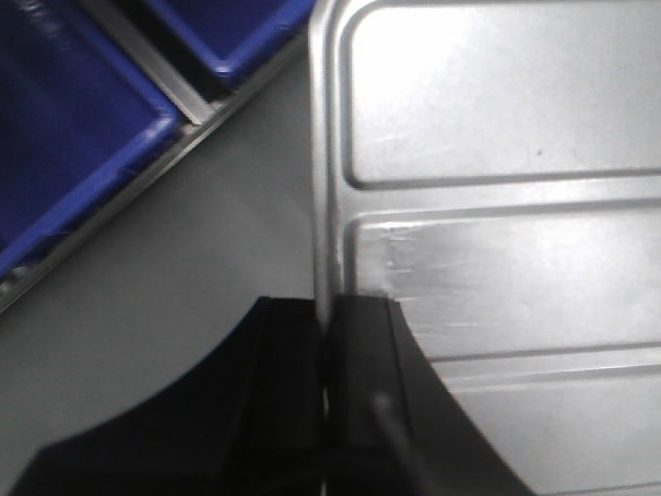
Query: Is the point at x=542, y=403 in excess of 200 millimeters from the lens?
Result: no
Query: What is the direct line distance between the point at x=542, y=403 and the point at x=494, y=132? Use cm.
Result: Roughly 6.5 centimeters in a straight line.
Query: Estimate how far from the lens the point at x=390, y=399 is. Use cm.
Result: Its depth is about 7.6 centimeters.
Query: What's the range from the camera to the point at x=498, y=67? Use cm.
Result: It's roughly 11.6 centimeters from the lens.
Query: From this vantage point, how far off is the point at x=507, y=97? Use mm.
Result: I'd estimate 117 millimeters.
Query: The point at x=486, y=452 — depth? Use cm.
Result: Roughly 6.5 centimeters from the viewpoint.
